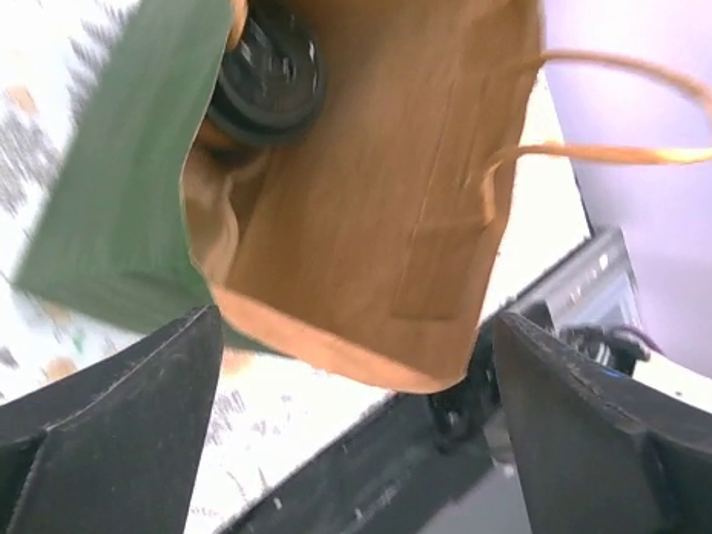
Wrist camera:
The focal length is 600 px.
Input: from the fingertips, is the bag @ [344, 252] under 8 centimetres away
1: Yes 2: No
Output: 2: No
